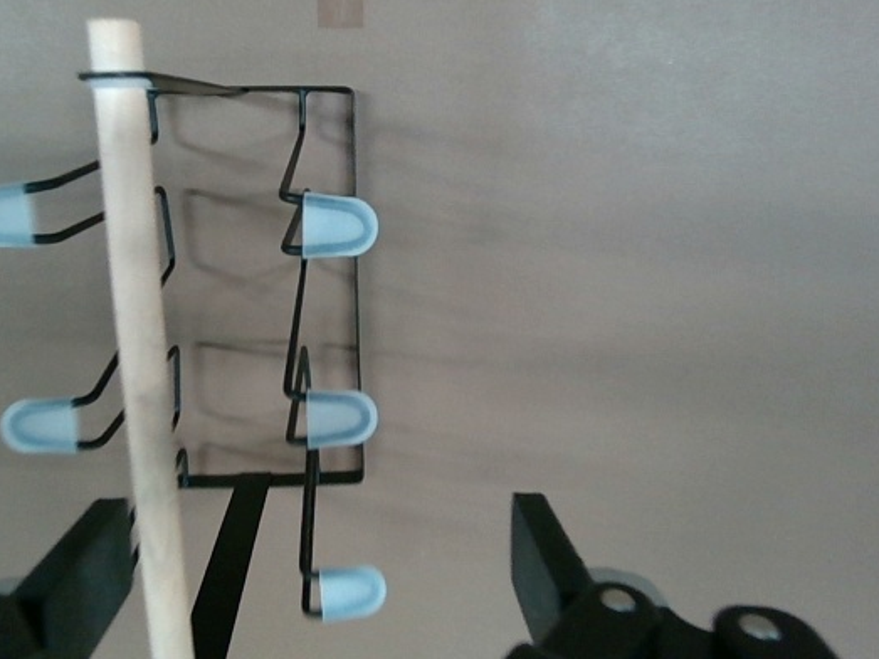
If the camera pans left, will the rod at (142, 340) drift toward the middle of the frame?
Yes

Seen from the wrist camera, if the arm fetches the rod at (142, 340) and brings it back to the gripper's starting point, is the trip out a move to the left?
Yes

